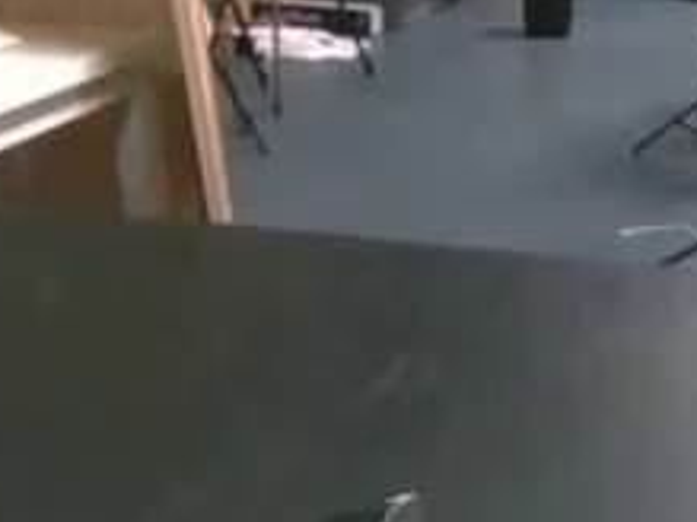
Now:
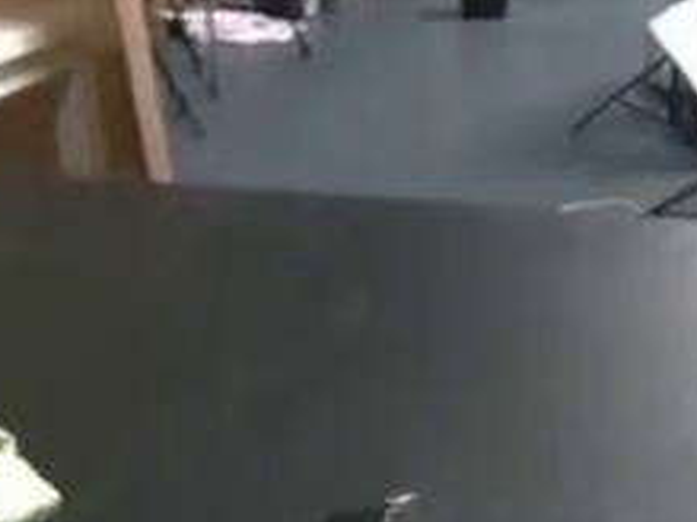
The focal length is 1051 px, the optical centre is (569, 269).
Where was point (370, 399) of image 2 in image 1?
[407, 472]
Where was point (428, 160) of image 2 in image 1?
[488, 181]
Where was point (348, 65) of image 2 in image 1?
[411, 83]
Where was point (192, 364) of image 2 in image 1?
[226, 426]
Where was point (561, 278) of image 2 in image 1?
[611, 339]
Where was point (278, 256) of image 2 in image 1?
[321, 307]
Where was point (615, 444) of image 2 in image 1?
out of view
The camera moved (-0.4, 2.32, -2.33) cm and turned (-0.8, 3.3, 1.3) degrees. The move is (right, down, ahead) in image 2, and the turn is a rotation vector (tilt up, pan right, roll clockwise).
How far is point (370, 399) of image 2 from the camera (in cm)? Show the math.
In image 1: (407, 472)
Lens distortion: small
Corrected for the turn = (407, 472) rotated by (0.8, -3.3, -1.3) degrees = (349, 463)
Shift in y = 463 − 399 = 64 px
Pixels from centre = 463 − 269 = 194 px
Depth = (focal length × move down − pixels from centre × move ahead) / shift = (1051 × 2.32 − 194 × (-2.33)) / 64 = (2438.32 − (-452.02)) / 64 = 2890.34 / 64 = 45.2 cm
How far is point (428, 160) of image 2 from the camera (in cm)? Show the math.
In image 1: (488, 181)
Lens distortion: small
Corrected for the turn = (488, 181) rotated by (0.8, -3.3, -1.3) degrees = (424, 168)
Shift in y = 168 − 160 = 8 px, too small to triangulate
Depth ≈ 325.7 cm
